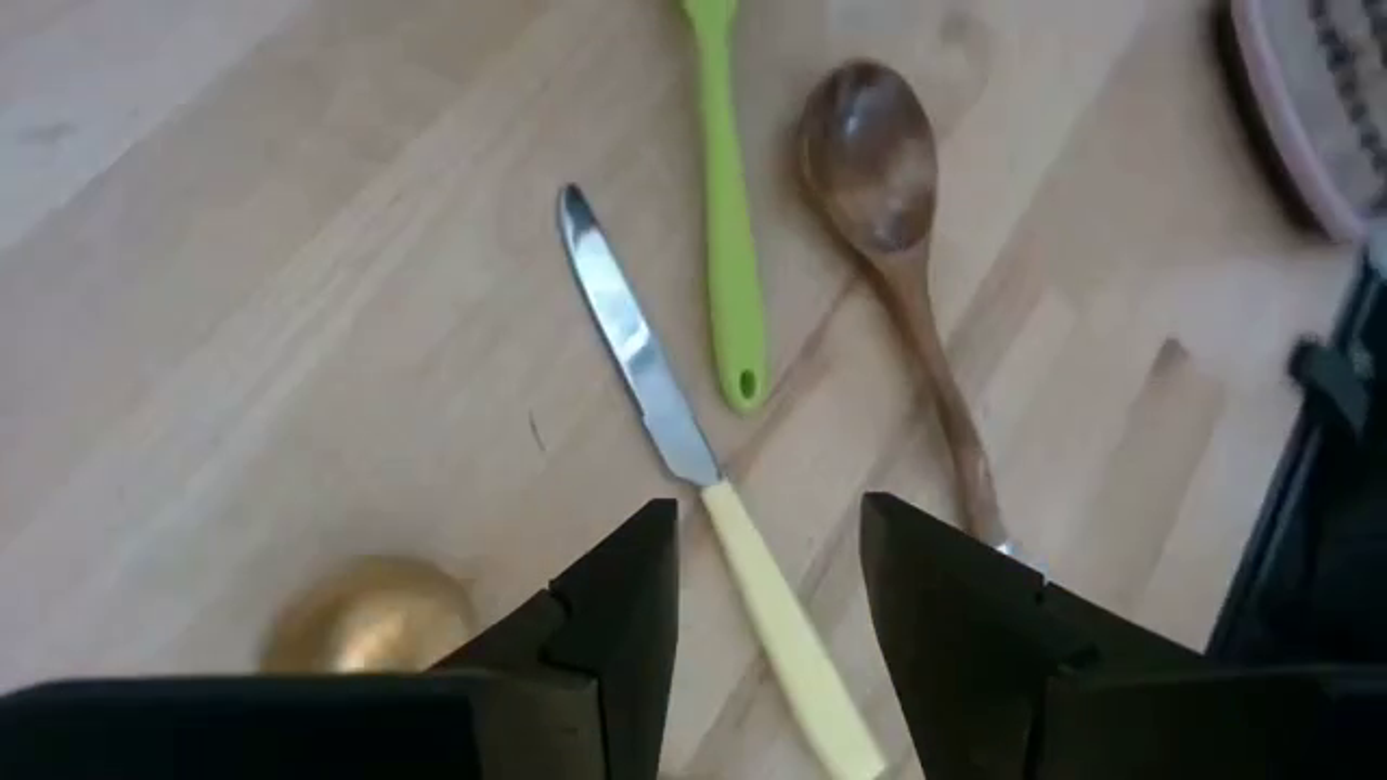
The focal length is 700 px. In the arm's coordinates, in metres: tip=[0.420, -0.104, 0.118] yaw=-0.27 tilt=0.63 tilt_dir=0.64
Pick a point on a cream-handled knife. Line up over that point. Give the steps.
Cream-handled knife: pixel (807, 672)
Going straight down, the gripper lands at: (571, 506)
Error right in the picture ≈ 0.082 m
Error up in the picture ≈ -0.058 m
Picture right, in the arm's axes = (cos(yaw), sin(yaw)) = (cos(-0.27), sin(-0.27)) = (0.964, -0.267)
Picture up, in the arm's axes = (-sin(yaw), cos(yaw)) = (0.267, 0.964)
Move = error right * picture right + error up * picture up = 0.082 * (0.964, -0.267) + (-0.058) * (0.267, 0.964) = (0.064, -0.078) m
Target = tip + move = (0.420, -0.104) + (0.064, -0.078) = (0.484, -0.182) m
Length of the move = sqrt(0.064^2 + (-0.078)^2) = 0.101 m
Lined up before the move (within 0.02 m)? 0.101 >= 0.02, so no
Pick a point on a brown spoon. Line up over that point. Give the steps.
Brown spoon: pixel (870, 163)
Going straight down, the gripper lands at: (571, 506)
Error right in the picture ≈ 0.094 m
Error up in the picture ≈ 0.118 m
Picture right, in the arm's axes = (cos(yaw), sin(yaw)) = (cos(-0.27), sin(-0.27)) = (0.964, -0.267)
Picture up, in the arm's axes = (-sin(yaw), cos(yaw)) = (0.267, 0.964)
Move = error right * picture right + error up * picture up = 0.094 * (0.964, -0.267) + 0.118 * (0.267, 0.964) = (0.122, 0.089) m
Target = tip + move = (0.420, -0.104) + (0.122, 0.089) = (0.542, -0.015) m
Length of the move = sqrt(0.122^2 + 0.089^2) = 0.151 m
Lined up before the move (within 0.02 m)? 0.151 >= 0.02, so no
